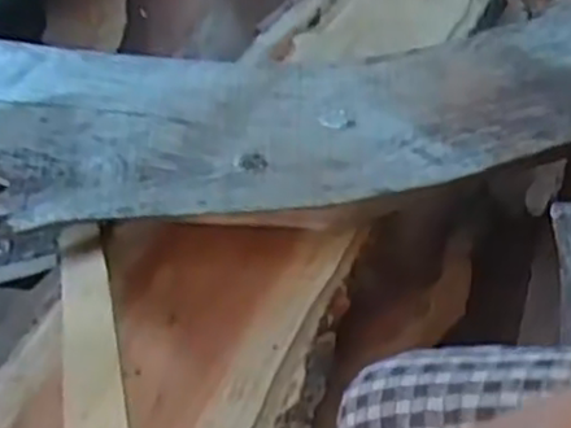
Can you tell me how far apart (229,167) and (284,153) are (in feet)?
0.207

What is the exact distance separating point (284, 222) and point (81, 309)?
0.822 ft

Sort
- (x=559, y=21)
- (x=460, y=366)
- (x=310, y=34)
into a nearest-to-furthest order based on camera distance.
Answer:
(x=460, y=366) → (x=559, y=21) → (x=310, y=34)

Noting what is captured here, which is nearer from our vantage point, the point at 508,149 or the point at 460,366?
the point at 460,366

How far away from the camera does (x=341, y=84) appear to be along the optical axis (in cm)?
104.8

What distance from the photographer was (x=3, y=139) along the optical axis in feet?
3.450

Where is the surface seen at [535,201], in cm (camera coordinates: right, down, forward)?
(32.2, -1.7, 107.6)

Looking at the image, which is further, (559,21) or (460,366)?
(559,21)

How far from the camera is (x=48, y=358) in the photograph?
0.912 metres

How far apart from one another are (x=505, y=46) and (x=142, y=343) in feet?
1.816

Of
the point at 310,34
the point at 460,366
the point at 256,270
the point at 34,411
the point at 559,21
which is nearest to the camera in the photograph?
the point at 460,366

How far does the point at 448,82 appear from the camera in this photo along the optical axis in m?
1.000

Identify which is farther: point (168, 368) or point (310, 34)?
point (310, 34)

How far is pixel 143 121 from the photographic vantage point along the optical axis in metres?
1.032

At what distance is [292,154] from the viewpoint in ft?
3.152

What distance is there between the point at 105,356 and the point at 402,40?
628 millimetres

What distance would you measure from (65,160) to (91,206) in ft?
0.275

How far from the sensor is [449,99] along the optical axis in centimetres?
98.1

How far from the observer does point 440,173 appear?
914mm

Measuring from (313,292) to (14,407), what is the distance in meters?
0.319

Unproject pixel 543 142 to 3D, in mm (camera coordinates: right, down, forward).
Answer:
(284, -80, 925)

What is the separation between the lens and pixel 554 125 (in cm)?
93.5

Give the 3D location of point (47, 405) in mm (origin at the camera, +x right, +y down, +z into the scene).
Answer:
(-230, 188, 864)
